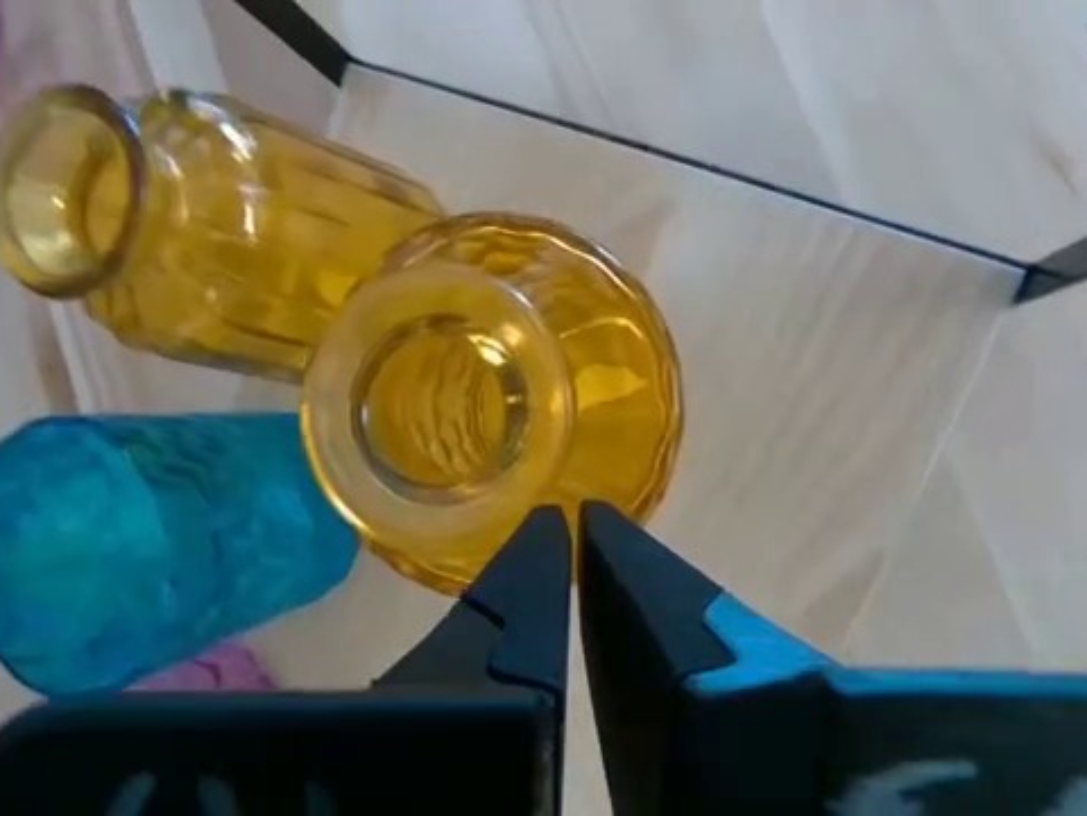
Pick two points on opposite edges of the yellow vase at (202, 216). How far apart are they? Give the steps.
True size ≈ 5.1 cm
Edges: (146, 347), (248, 110)
Size in the image = sqrt((248 - 146)^2 + (347 - 110)^2) = 258 px
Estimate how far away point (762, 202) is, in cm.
19.1
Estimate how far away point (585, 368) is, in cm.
12.5
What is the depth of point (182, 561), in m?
0.157
